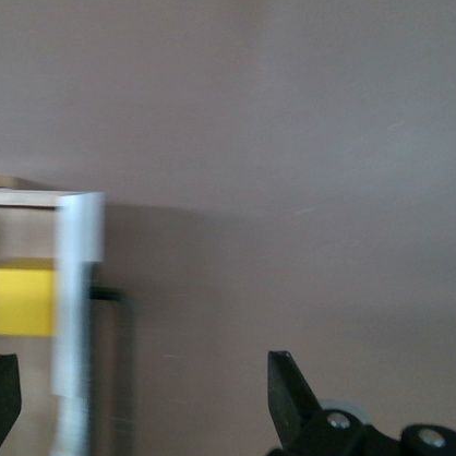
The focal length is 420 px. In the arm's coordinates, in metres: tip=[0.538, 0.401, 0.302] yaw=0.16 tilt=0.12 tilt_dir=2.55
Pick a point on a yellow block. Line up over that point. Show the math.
Yellow block: at (20, 294)
Spot straight below the gripper: (184, 249)
Error right in the picture ~ -0.105 m
Error up in the picture ~ -0.004 m
Picture right, in the arm's axes = (cos(yaw), sin(yaw)) = (cos(0.16), sin(0.16)) = (0.987, 0.159)
Picture up, in the arm's axes = (-sin(yaw), cos(yaw)) = (-0.159, 0.987)
Move = error right * picture right + error up * picture up = -0.105 * (0.987, 0.159) + (-0.004) * (-0.159, 0.987) = (-0.103, -0.021) m
New position = tip + move = (0.538, 0.401) + (-0.103, -0.021) = (0.435, 0.380) m
Distance to move = sqrt((-0.103)**2 + (-0.021)**2) = 0.105 m
Lined up before moving (within 0.02 m)? 0.105 >= 0.02, so no
